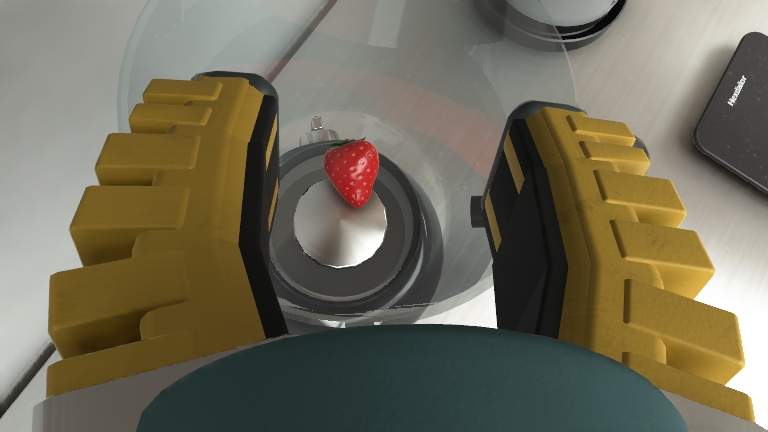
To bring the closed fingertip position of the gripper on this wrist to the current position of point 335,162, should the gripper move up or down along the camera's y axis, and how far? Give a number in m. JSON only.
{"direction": "up", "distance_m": 0.022}

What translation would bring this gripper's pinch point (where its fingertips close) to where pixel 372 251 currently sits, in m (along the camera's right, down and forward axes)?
(-0.008, 0.031, 0.214)

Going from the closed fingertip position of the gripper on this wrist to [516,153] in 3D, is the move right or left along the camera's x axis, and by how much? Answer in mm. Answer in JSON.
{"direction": "right", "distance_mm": 26}

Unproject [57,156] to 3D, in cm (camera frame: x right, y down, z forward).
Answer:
(-19.9, -3.6, 32.8)

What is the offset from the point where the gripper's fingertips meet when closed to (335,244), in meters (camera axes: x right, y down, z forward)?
(-0.031, 0.027, 0.210)

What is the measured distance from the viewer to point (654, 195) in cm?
9.4

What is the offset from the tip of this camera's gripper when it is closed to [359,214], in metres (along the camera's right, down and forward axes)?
(-0.016, 0.008, 0.215)

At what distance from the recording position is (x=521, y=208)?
103 millimetres

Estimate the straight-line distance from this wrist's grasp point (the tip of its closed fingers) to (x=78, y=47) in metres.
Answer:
0.25

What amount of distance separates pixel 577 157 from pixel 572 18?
0.51 metres

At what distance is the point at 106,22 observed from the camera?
0.976ft

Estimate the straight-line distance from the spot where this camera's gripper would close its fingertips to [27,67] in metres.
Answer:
0.24

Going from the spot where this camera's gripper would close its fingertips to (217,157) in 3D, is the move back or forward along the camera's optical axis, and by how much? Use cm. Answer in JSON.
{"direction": "back", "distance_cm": 3.0}

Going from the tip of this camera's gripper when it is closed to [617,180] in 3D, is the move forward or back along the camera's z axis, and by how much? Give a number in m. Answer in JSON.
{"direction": "back", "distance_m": 0.022}

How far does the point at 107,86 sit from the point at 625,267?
33.6 centimetres

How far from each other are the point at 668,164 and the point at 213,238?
0.59 m

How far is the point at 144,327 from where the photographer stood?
0.212ft

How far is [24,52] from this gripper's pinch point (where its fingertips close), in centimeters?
23.6

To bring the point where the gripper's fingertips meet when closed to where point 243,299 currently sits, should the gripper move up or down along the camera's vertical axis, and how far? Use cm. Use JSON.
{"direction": "down", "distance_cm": 2.0}

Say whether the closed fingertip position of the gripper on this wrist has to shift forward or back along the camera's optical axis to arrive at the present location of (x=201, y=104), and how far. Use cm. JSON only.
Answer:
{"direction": "back", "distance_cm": 1.8}
